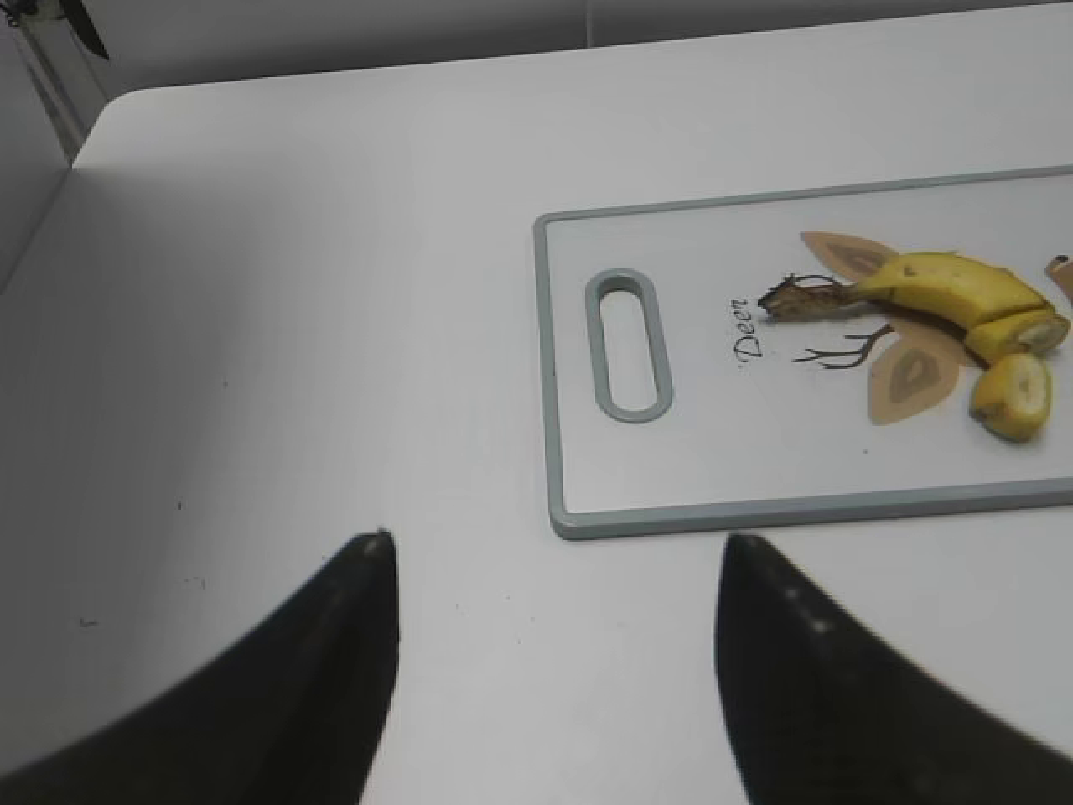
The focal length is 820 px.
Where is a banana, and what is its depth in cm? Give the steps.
Location: (1011, 394)
Edges: (1010, 356), (1010, 438)
Size in the image = 438 - 356 = 82 px
Real size: about 3.9 cm
Depth = focal length * real size / size in the image = 820 * 3.9 / 82 = 39.0 cm
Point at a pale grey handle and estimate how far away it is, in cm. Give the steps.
Location: (612, 280)
Edges: (590, 351), (663, 340)
Size in the image = sqrt((663 - 590)^2 + (351 - 340)^2) = 74 px
Real size: about 4.0 cm
Depth = focal length * real size / size in the image = 820 * 4.0 / 74 = 44.3 cm
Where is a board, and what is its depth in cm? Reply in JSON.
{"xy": [750, 435], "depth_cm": 40.5}
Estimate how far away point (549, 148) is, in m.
0.577
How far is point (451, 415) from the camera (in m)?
0.432
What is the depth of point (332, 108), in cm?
62.9
